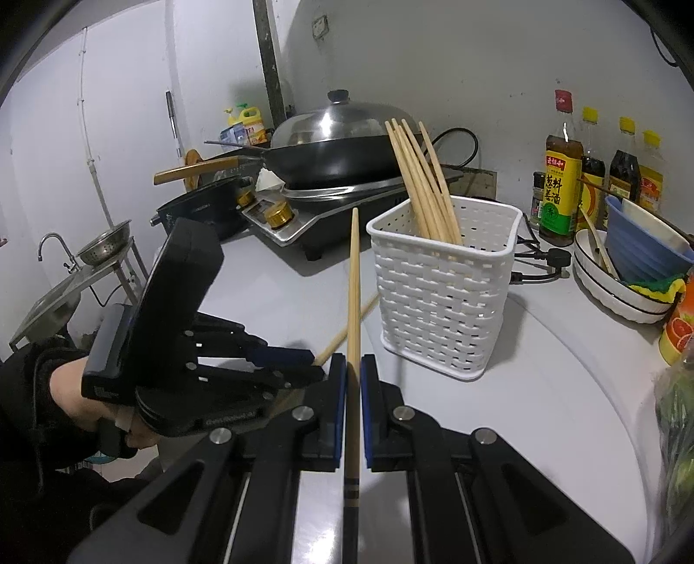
How far does point [251, 179] lie from the point of view of this shot, in m? Format: JSON
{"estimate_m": 0.593}
What's the additional depth of point [338, 180] compared with point [352, 421], in m? Format: JSON
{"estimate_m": 0.299}
How far is point [358, 385] from where the picture was taken, in m? Format: JSON
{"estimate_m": 0.115}
What's the camera depth reading for point [201, 129], in m? Format: JSON
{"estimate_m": 0.903}
Let me know the depth of point [408, 299]. (Unit: m) Format: JSON
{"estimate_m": 0.188}
